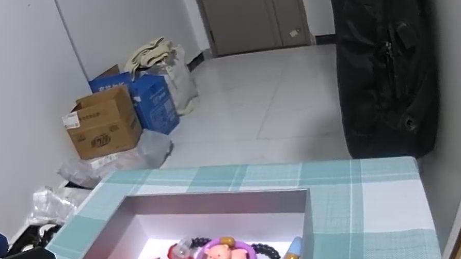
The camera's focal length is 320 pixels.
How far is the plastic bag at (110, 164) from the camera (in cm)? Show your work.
Actual size ≈ 46.2 cm
Edge pixels: (70, 181), (171, 141)
Size in the image = sqrt((171 - 70)^2 + (181 - 141)^2) = 109 px
Depth = focal length * actual size / size in the image = 320 * 46.2 / 109 = 135.6 cm
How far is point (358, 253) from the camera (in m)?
0.246
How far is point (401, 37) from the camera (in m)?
0.346
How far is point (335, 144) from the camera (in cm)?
112.7
